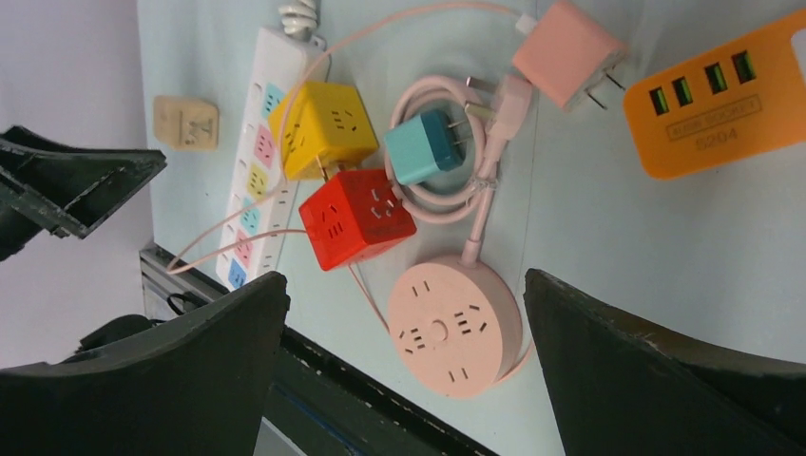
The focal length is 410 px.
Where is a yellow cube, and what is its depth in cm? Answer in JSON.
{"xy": [328, 135], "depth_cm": 30.6}
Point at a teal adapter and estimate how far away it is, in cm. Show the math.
Position in the image: (424, 152)
Edges: (390, 160), (453, 134)
Size in pixels = √((453 − 390)² + (160 − 134)²) = 68 px
Physical size ≈ 4.7 cm
Depth = focal length × physical size ÷ size in pixels = 410 × 4.7 ÷ 68 = 28.3 cm
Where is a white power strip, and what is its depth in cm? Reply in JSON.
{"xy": [283, 54], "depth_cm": 36.2}
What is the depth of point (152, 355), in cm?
7.3
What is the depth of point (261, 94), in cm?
39.4
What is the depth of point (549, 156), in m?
0.25
